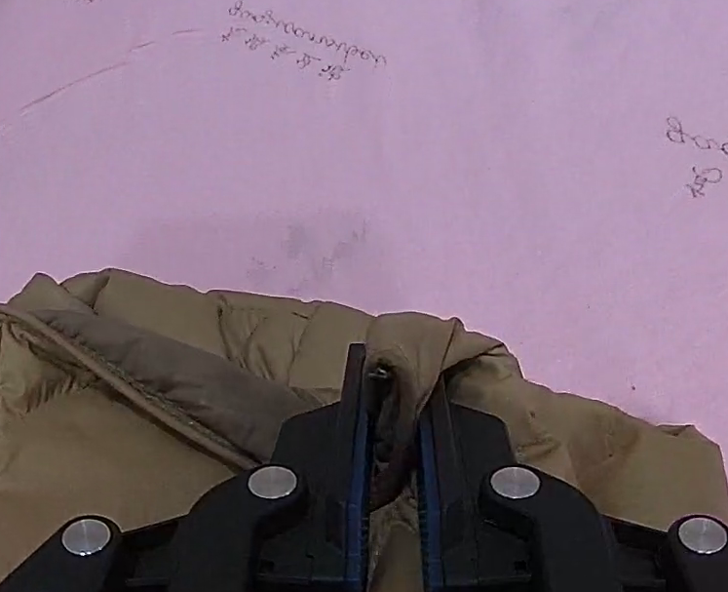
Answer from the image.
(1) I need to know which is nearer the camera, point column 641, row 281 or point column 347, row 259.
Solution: point column 641, row 281
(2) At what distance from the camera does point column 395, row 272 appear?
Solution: about 7.1 in
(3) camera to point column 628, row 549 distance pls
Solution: about 2.8 in
